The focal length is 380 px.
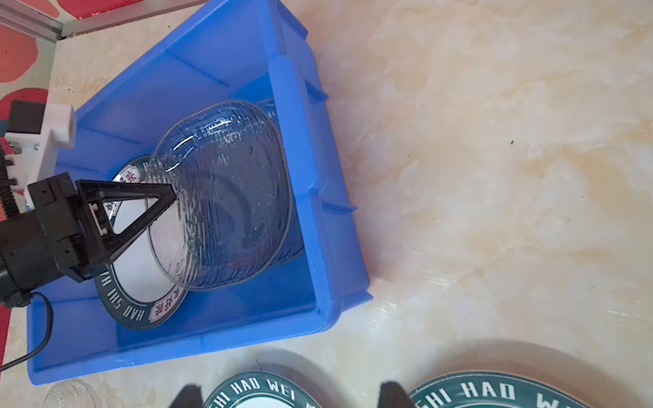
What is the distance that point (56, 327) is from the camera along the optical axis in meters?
0.39

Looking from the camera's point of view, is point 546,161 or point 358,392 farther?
point 358,392

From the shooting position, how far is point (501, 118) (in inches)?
11.05

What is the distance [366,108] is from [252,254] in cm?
15.7

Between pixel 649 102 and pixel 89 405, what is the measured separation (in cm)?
61.7

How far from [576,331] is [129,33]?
1.903 feet

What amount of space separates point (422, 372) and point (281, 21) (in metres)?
0.27

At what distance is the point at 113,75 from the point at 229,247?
1.109 ft

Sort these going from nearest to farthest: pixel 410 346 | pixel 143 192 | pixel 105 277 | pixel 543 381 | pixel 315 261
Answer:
pixel 315 261 < pixel 543 381 < pixel 410 346 < pixel 143 192 < pixel 105 277

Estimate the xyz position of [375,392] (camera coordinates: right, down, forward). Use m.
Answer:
(0.036, 0.135, 0.306)

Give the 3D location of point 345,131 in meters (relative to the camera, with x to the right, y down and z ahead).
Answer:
(0.015, -0.060, 0.336)

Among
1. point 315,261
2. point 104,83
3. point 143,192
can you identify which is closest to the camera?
point 315,261

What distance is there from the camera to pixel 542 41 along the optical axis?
27.3 centimetres

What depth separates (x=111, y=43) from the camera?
525mm

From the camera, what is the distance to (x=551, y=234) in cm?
26.3

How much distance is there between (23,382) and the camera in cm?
55.2

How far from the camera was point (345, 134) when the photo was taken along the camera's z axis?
335mm

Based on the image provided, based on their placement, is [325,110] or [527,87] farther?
[325,110]

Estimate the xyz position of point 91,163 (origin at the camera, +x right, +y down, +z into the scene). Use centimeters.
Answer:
(-30.0, -4.9, 45.8)

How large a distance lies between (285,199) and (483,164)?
0.513 ft

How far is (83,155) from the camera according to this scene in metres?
0.43

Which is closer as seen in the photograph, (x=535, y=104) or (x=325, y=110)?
(x=535, y=104)

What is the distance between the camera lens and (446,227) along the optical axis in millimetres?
292
